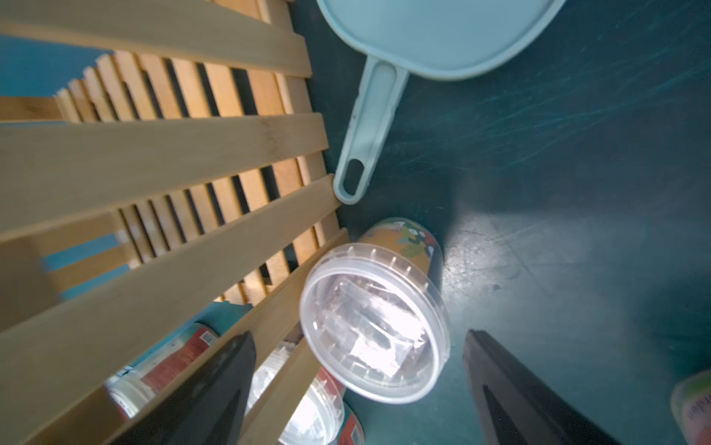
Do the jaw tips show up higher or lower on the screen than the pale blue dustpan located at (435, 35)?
In the shot, the jaw tips appear lower than the pale blue dustpan located at (435, 35).
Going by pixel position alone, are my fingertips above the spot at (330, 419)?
Yes.
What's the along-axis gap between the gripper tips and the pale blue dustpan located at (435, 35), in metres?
About 0.076 m along the axis.
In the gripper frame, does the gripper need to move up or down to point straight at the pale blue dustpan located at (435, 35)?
It's up.
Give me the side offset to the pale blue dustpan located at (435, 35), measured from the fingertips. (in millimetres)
36 mm to the right, roughly.
